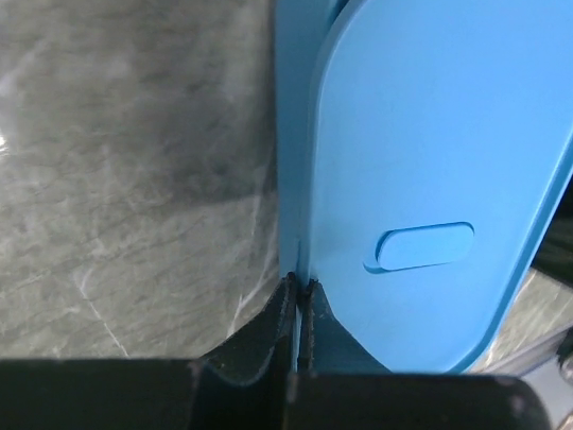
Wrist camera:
left or right for the blue lid at (441, 104)
(A) left
(B) right
B
Robot, how far forward along the tool axis is the blue lid at (441, 104) from your fingertips?
(A) 1 inch
(B) 2 inches
A
